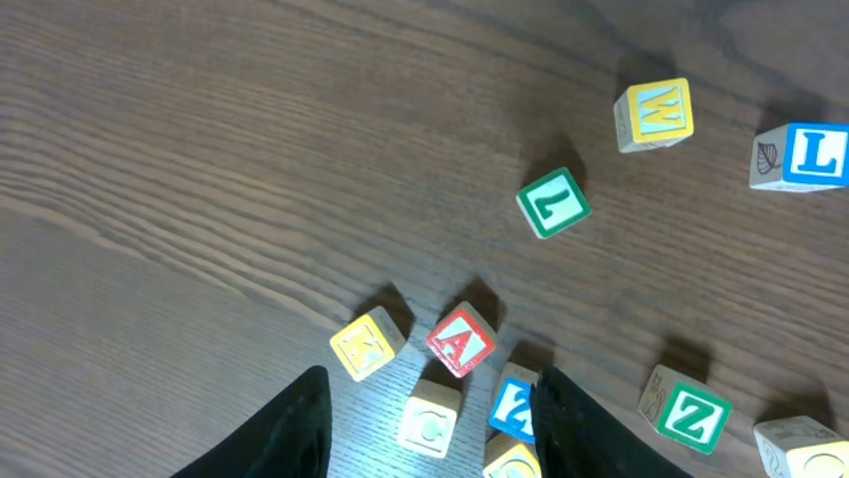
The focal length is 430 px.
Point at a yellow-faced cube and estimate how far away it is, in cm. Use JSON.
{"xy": [431, 409], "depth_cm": 24.5}
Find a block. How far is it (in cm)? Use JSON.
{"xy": [685, 410], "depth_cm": 22.3}
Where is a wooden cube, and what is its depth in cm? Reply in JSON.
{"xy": [366, 344], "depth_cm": 25.1}
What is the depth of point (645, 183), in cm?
25.3
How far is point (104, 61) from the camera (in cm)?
31.3
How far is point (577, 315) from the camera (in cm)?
26.0
